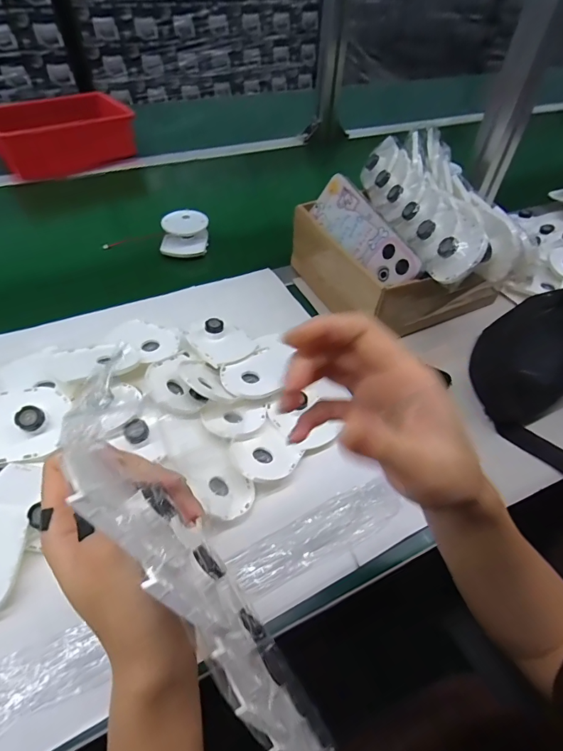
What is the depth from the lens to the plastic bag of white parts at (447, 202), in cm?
44.6
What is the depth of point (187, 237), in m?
0.553
